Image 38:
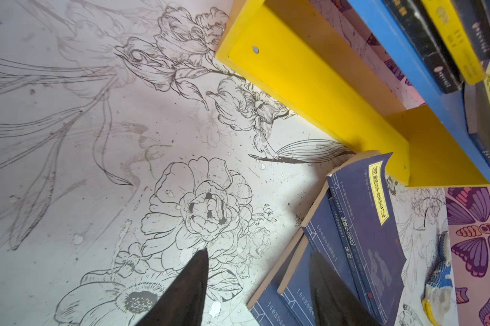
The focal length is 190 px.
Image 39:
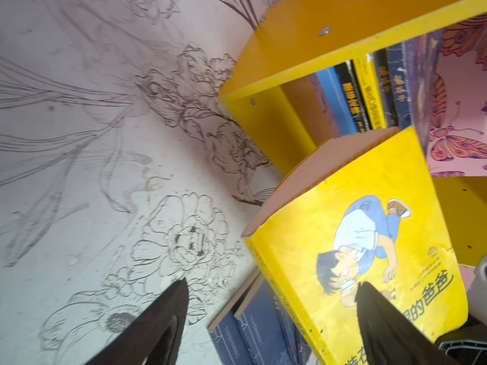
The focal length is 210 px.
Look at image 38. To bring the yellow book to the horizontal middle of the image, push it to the left.
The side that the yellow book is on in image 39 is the right.
